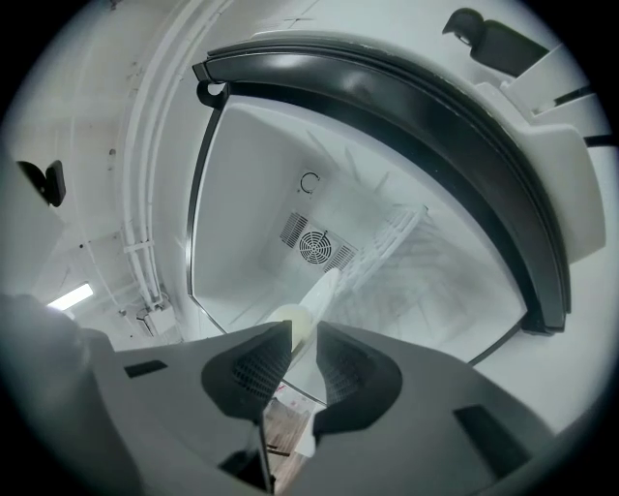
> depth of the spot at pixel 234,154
166 mm
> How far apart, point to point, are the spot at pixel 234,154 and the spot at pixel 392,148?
187 mm
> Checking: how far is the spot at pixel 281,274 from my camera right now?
415 mm
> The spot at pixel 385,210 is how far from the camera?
264 mm
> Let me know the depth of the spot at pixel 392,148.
80 mm
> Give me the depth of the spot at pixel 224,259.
298 mm
